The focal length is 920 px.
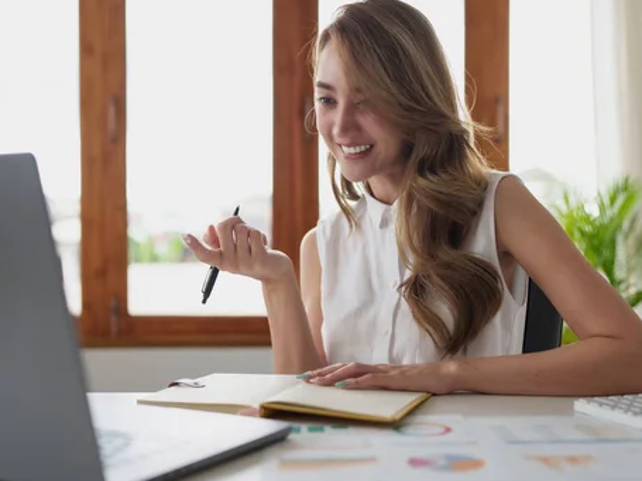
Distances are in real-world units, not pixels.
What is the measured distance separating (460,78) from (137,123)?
54.9 inches

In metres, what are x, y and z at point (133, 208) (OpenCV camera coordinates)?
(-0.80, -0.14, 3.95)

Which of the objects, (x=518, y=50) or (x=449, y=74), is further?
(x=518, y=50)

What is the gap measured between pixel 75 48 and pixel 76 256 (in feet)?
2.92

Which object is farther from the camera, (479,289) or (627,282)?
(627,282)

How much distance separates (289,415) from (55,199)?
3066mm

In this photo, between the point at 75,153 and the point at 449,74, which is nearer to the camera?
the point at 449,74

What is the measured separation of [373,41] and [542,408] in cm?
81

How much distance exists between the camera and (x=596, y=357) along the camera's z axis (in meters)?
1.32

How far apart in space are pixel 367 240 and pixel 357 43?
0.40 metres

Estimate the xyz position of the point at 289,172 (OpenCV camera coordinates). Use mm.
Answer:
(-133, -289, 3942)

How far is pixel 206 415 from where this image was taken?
1.01 meters

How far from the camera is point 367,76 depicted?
1.70m

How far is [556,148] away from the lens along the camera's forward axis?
13.1 feet

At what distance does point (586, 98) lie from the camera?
3.99 meters

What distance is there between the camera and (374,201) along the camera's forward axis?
73.3 inches

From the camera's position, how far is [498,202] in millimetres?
1654

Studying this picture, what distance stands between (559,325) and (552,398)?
18.6 inches

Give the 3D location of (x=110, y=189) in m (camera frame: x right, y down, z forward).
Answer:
(-0.89, -0.22, 3.90)

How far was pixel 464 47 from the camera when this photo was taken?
155 inches

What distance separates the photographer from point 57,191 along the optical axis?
12.9ft
